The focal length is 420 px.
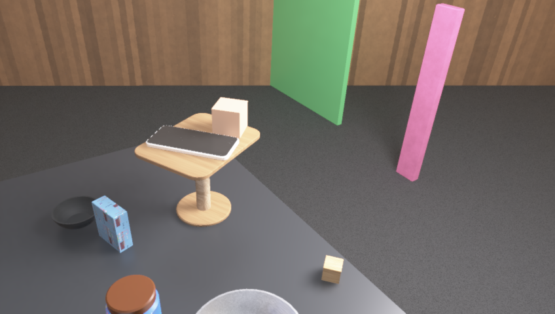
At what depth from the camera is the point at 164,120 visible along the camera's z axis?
273.0cm

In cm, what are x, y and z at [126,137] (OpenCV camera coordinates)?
(-91.1, -12.0, 252.7)

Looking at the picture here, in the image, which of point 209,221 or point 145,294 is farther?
point 209,221

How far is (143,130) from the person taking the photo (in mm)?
2605

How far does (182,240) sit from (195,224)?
4.3cm

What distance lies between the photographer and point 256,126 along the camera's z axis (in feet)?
8.939

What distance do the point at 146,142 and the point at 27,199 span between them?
1.073 feet

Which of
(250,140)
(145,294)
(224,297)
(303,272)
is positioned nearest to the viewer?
(145,294)

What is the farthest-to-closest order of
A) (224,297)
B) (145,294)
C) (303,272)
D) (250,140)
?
(250,140) > (303,272) > (224,297) > (145,294)

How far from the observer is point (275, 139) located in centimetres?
259.8

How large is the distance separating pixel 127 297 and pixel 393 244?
1502 millimetres

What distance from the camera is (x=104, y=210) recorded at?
2.409 ft

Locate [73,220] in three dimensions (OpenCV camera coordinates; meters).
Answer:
(-0.401, 0.125, 0.823)

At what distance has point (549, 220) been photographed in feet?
6.713

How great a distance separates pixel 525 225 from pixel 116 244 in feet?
6.386

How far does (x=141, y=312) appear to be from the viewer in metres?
0.527

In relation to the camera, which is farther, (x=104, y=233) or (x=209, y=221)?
(x=209, y=221)

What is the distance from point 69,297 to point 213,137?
359 mm

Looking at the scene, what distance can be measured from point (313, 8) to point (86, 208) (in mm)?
2187

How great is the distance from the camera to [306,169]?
7.637 feet

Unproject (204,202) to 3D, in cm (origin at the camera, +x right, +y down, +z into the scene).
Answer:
(-14.8, 9.3, 85.2)

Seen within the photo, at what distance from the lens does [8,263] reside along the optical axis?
72.7 cm

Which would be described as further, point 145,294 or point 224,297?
point 224,297
